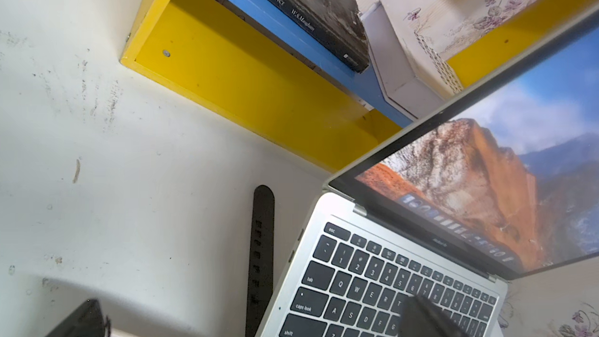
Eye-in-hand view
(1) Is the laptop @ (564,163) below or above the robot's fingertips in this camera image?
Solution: above
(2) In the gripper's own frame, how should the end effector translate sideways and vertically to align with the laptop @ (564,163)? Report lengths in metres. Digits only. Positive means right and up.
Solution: (+0.201, -0.026)
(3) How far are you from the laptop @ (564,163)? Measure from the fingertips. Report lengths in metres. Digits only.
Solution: 0.233
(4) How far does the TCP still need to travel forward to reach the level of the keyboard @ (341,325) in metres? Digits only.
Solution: 0.092
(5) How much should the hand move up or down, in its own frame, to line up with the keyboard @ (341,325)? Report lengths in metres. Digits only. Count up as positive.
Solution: -0.146
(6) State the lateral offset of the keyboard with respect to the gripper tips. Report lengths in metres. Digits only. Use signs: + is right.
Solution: +0.063
